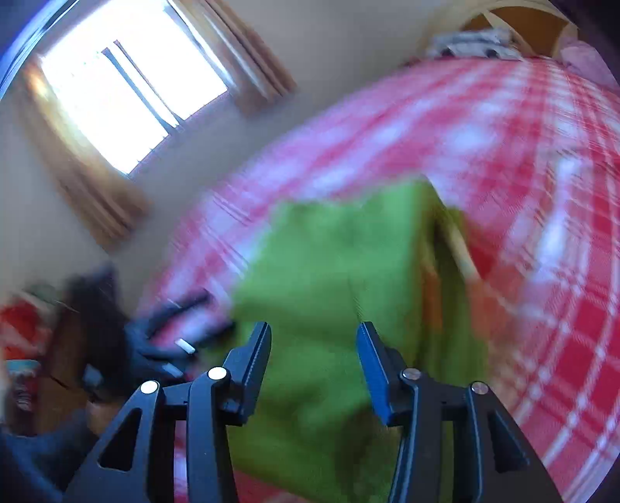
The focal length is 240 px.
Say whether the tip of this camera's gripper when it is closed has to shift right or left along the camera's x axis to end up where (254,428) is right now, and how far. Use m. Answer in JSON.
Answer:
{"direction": "left", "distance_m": 0.046}

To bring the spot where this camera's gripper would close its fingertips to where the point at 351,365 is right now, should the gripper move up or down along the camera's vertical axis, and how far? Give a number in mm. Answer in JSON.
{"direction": "down", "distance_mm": 30}

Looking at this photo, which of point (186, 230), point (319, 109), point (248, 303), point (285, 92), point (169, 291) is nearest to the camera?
point (248, 303)

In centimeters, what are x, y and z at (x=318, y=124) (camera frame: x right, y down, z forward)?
(2.1, -42.9, 62.0)

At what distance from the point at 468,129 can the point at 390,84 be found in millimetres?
610

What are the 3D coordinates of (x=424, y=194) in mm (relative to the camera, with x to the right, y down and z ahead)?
(93, -60, 175)

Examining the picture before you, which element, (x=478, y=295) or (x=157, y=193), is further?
(x=157, y=193)

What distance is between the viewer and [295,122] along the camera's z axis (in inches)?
54.36

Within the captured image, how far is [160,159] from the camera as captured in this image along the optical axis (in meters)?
1.138

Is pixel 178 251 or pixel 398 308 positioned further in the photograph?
pixel 178 251

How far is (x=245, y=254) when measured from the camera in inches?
12.81

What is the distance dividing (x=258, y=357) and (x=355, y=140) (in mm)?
435

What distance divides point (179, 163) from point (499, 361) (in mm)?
1612

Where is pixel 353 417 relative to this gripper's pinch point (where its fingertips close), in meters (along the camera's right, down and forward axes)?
(0.025, 0.057, -0.005)

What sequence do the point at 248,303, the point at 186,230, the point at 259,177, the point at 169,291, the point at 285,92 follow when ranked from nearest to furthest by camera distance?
the point at 248,303, the point at 169,291, the point at 259,177, the point at 186,230, the point at 285,92

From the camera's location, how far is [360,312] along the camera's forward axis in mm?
161

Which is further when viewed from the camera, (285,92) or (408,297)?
(285,92)

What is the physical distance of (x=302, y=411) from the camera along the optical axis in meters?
0.145

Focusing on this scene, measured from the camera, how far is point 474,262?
6.15 inches

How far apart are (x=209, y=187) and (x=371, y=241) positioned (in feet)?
4.775

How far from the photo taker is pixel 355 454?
112 mm

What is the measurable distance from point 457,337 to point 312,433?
115mm

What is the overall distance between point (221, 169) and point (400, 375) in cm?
156.6

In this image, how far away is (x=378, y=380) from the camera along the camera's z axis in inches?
3.12

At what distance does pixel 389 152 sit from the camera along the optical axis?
0.318 meters

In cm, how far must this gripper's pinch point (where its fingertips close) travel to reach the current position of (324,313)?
5.1

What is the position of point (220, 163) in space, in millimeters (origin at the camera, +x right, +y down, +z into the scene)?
(-583, -661, 1337)
